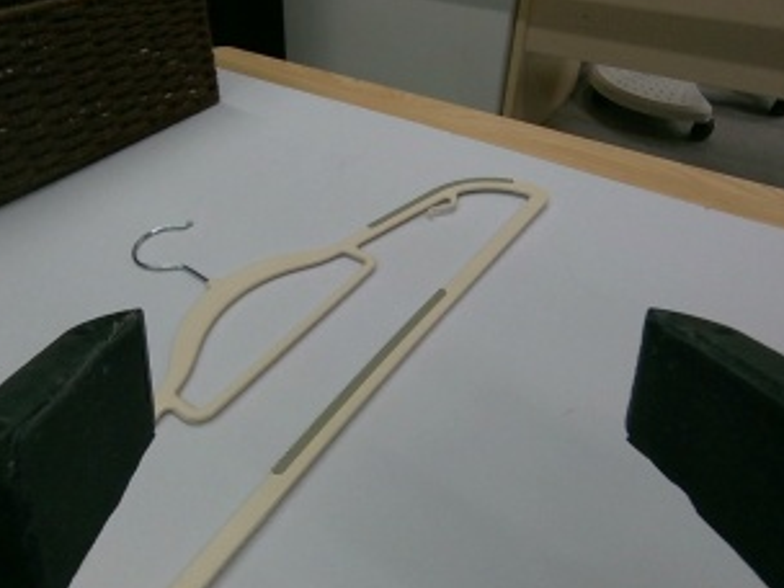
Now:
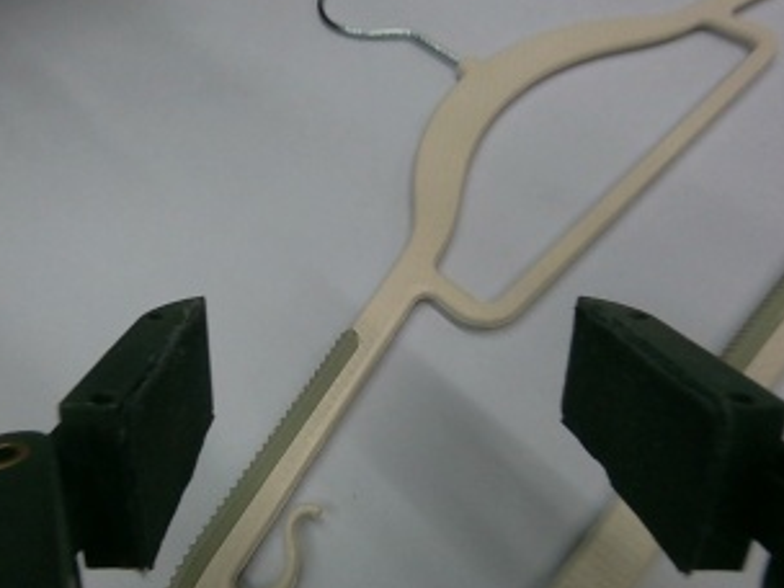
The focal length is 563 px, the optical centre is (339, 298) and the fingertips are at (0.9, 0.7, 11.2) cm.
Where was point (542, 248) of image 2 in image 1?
[239, 377]
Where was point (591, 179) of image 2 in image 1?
[271, 338]
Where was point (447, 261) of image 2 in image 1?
[184, 390]
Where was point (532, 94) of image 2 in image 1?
[247, 295]
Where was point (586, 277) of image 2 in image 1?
[259, 388]
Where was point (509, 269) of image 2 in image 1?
[219, 390]
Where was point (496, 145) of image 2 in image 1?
[223, 325]
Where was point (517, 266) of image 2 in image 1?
[223, 388]
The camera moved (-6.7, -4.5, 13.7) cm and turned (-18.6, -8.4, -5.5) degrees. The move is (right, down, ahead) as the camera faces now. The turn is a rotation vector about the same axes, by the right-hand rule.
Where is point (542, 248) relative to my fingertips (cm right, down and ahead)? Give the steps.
Match in image 1: (239, 377)
Lens distortion: small
Corrected for the turn = (239, 377) rotated by (18.6, 8.4, 5.5) degrees = (324, 187)
Parallax in x = 324 - 542 = -218 px
Pixels from centre = 324 - 339 = -15 px
Depth = (focal length * move right - pixels from centre * move ahead) / parallax = (563 * (-6.7) - (-15) * 13.7) / (-218) = (-3772.1 - (-205.5)) / (-218) = -3566.6 / (-218) = 16.4 cm
Right of the camera = (x - centre x) * depth / focal length = (542 - 339) * 16.4 / 563 = 5.9 cm
Down from the camera = (y - centre y) * depth / focal length = (248 - 298) * 16.4 / 563 = -1.5 cm
Offset = (right, down, depth) - fingertips = (5.9, -1.5, 16.4) - (0.9, 0.7, 11.2) = (5.0, -2.2, 5.2) cm
If I closed now, would that point be between the fingertips? no
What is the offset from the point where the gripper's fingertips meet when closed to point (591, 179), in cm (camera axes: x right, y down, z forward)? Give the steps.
Match in image 1: (271, 338)
Lens distortion: small
Corrected for the turn = (271, 338) rotated by (18.6, 8.4, 5.5) degrees = (359, 149)
Parallax in x = 359 - 591 = -232 px
Pixels from centre = 359 - 339 = 20 px
Depth = (focal length * move right - pixels from centre * move ahead) / parallax = (563 * (-6.7) - 20 * 13.7) / (-232) = (-3772.1 - 274) / (-232) = -4046.1 / (-232) = 17.4 cm
Right of the camera = (x - centre x) * depth / focal length = (591 - 339) * 17.4 / 563 = 7.8 cm
Down from the camera = (y - centre y) * depth / focal length = (179 - 298) * 17.4 / 563 = -3.7 cm
Offset = (right, down, depth) - fingertips = (7.8, -3.7, 17.4) - (0.9, 0.7, 11.2) = (6.9, -4.4, 6.2) cm
If I closed now, would that point be between the fingertips? no
